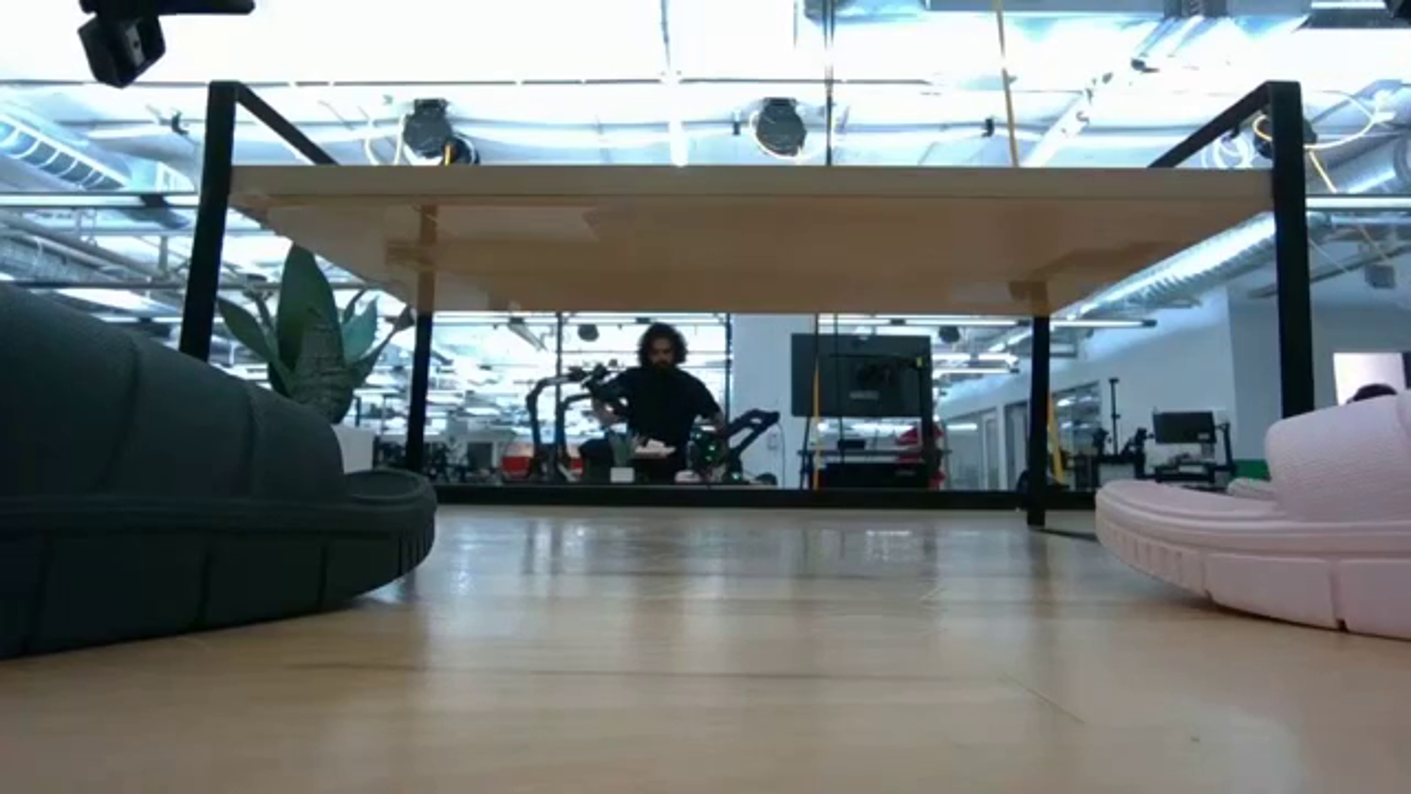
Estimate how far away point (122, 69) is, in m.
0.465
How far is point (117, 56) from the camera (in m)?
0.457
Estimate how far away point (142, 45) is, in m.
0.484
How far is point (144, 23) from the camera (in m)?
0.496
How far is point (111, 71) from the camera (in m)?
0.465
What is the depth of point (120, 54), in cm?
45.8
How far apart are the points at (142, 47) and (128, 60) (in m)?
0.013
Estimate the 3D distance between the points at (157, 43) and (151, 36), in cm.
0.7
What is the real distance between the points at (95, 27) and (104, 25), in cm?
1.8
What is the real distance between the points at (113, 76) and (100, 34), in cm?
2.9
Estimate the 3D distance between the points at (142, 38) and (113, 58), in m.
0.035
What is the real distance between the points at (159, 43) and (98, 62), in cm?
5.0
